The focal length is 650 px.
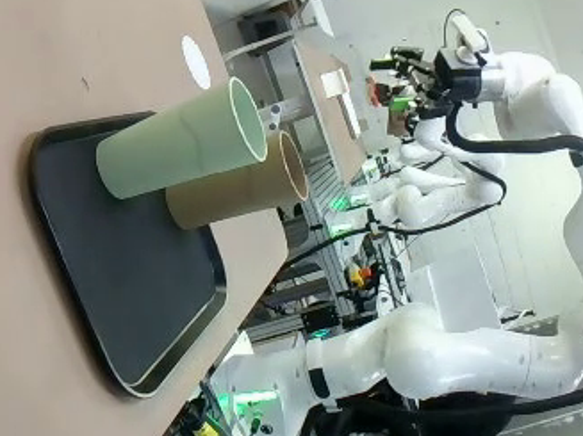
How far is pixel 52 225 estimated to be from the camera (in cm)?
51.3

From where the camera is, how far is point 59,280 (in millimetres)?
519

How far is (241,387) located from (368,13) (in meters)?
4.547

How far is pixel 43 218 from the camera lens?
51.1 cm

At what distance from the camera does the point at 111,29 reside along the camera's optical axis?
0.765 metres

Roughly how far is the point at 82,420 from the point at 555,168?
4894 mm

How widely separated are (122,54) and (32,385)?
1.542ft

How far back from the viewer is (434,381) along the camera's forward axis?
1.008m

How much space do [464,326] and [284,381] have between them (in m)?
1.673

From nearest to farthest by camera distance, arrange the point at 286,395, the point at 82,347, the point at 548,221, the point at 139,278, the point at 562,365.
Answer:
1. the point at 82,347
2. the point at 139,278
3. the point at 562,365
4. the point at 286,395
5. the point at 548,221

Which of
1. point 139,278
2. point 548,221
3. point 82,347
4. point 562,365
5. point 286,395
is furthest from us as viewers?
point 548,221

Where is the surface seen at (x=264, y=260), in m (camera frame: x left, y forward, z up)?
(0.045, 1.078, -0.071)

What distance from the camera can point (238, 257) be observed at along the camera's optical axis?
0.966 meters

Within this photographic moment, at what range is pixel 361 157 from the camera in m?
3.137

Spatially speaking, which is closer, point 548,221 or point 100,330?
point 100,330

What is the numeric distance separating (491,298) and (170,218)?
80.83 inches

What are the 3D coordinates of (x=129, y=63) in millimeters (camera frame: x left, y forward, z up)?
(205, 790, 199)

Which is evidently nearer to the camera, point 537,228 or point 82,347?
point 82,347

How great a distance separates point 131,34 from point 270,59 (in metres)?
4.215

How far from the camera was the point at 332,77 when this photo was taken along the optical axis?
9.180 ft

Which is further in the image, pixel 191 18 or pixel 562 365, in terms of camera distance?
pixel 191 18

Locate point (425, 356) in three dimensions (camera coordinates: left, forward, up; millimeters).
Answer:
(-216, 1006, -222)

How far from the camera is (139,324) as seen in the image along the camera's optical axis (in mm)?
623
